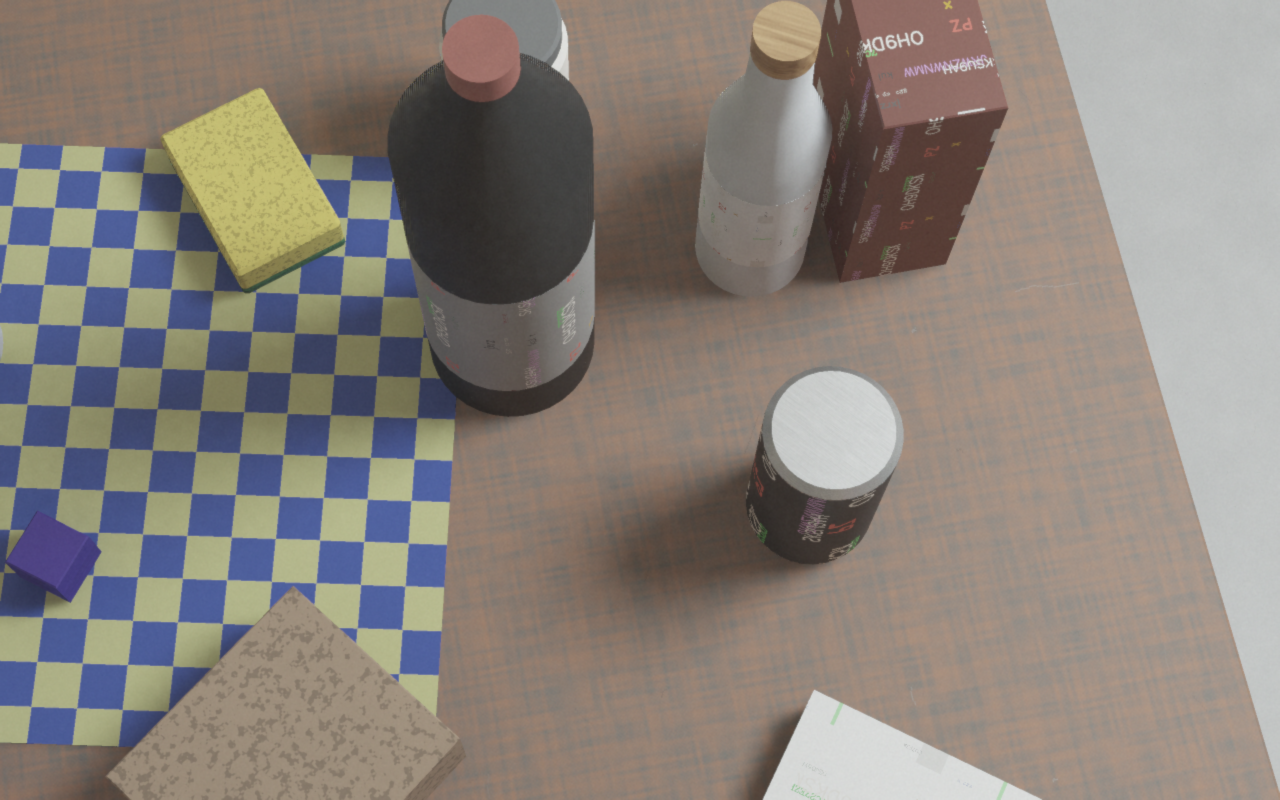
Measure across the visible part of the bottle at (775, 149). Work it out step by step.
True size ≈ 5.8 cm
Edges: (706, 141), (827, 155)
Apparent size = √((827 - 706)² + (155 - 141)²) = 122 px
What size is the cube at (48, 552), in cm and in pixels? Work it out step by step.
True size ≈ 3.8 cm
Edges: (21, 536), (86, 576)
Apparent size = √((86 - 21)² + (576 - 536)²) = 76 px
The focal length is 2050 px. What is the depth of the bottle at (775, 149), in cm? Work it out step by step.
Depth = focal length · true size / apparent size = 2050 · 5.8 / 122 = 97.5 cm
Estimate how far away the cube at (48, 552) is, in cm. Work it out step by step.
Depth = focal length · true size / apparent size = 2050 · 3.8 / 76 = 102.5 cm
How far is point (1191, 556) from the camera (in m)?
1.061
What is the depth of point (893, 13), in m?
0.958
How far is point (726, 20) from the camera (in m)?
1.162
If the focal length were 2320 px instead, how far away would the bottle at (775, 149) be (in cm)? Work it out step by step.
Depth = focal length · true size / apparent size = 2320 · 5.8 / 122 = 110.3 cm
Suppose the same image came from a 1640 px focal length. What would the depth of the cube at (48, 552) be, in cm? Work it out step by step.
Depth = focal length · true size / apparent size = 1640 · 3.8 / 76 = 82.0 cm
